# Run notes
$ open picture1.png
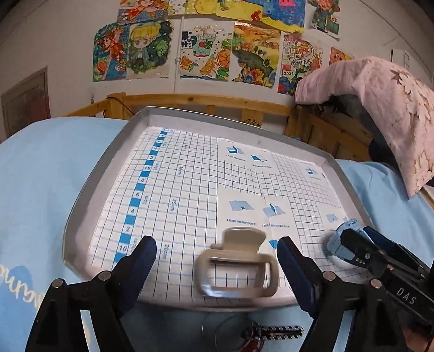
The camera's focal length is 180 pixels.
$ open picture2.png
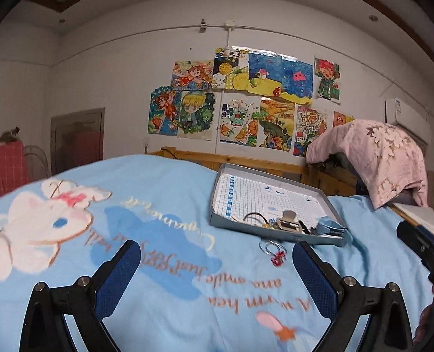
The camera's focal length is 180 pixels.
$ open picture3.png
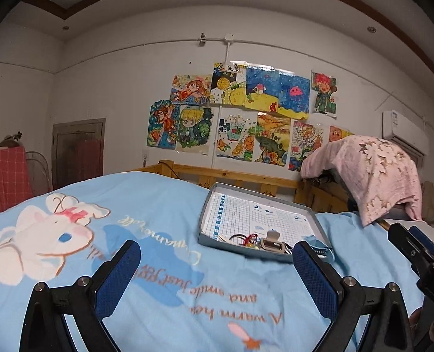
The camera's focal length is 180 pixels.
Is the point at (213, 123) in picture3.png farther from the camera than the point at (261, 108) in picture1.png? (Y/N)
Y.
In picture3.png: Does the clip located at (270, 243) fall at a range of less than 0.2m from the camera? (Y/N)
N.
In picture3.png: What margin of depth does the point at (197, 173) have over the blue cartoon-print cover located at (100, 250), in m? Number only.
1.089
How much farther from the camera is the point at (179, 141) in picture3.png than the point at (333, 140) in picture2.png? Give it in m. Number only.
0.528
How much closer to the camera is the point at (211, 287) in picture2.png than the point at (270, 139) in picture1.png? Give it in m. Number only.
0.084
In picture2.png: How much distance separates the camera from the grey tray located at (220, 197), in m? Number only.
0.438
